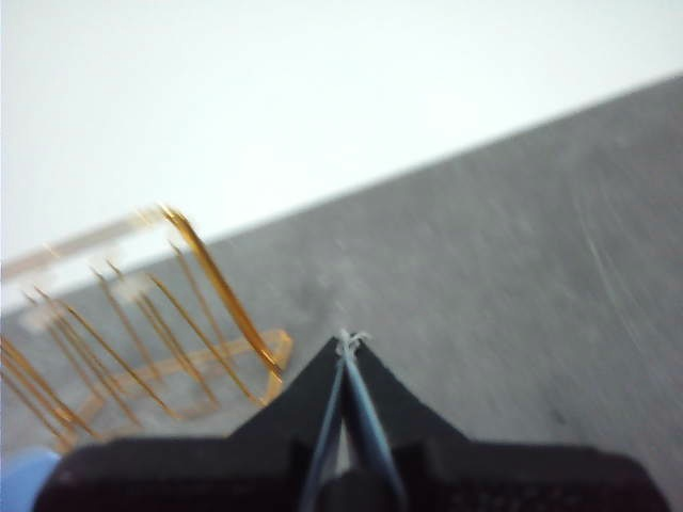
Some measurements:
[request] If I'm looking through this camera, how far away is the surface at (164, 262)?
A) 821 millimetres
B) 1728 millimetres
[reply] A)
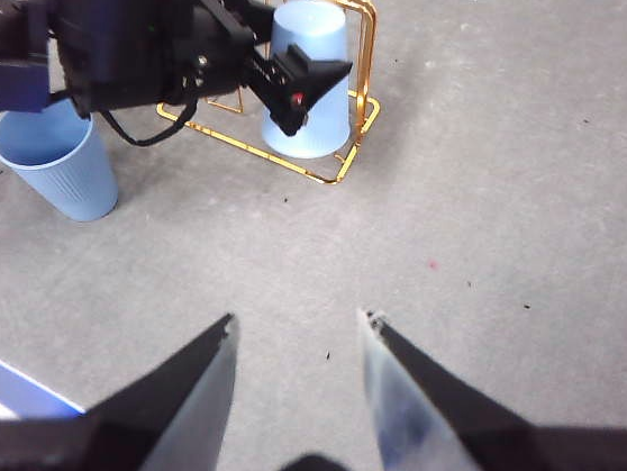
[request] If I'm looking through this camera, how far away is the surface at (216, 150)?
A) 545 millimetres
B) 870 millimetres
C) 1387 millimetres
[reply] A)
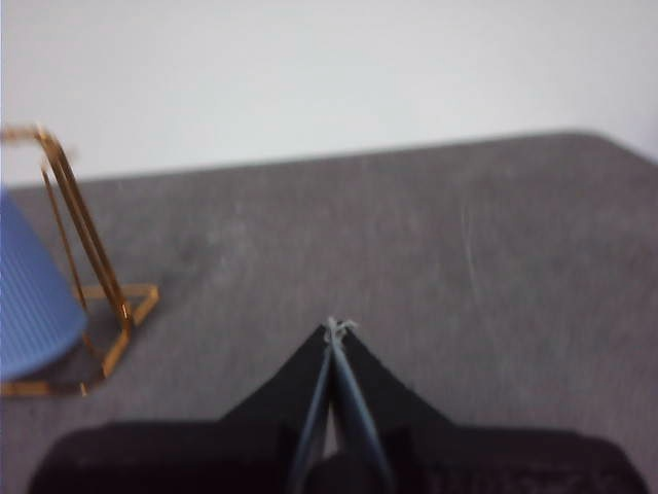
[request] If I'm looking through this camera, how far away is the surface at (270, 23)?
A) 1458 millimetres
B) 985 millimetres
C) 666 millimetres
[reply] C)
